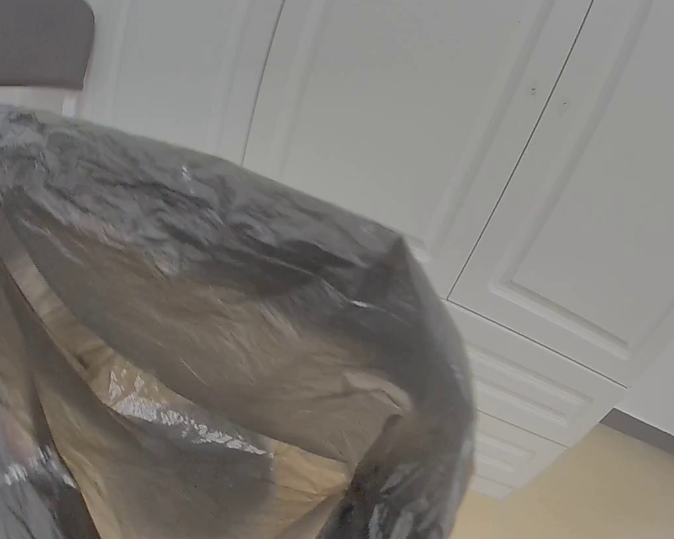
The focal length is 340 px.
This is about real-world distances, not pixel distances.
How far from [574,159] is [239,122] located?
1.650ft

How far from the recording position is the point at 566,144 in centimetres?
39.8

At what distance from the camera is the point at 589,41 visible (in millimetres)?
339

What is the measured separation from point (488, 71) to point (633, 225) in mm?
301

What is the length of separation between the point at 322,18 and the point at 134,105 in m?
0.390

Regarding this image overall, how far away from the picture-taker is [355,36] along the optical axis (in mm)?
437

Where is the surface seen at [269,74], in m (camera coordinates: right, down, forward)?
(-0.105, -0.298, 0.491)

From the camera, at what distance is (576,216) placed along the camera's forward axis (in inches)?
16.65

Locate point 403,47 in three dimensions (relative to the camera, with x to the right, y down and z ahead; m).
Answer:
(0.084, -0.305, 0.424)

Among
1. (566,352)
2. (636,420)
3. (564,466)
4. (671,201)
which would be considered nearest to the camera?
(671,201)

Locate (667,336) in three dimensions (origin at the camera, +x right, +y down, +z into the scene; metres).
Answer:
(0.558, 0.094, 0.416)

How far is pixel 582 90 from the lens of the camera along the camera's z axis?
365 millimetres

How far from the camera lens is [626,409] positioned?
1002 millimetres

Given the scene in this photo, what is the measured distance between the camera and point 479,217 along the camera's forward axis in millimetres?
473

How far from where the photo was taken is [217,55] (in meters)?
0.502

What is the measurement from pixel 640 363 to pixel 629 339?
0.062 meters

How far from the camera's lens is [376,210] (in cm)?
51.9

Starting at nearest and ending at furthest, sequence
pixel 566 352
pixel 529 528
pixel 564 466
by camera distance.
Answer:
1. pixel 566 352
2. pixel 529 528
3. pixel 564 466

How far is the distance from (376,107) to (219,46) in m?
0.279

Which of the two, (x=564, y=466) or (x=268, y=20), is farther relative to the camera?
(x=564, y=466)

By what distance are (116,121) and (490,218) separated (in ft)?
2.338

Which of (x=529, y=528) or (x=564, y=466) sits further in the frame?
(x=564, y=466)

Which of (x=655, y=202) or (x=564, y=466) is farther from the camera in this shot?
(x=564, y=466)
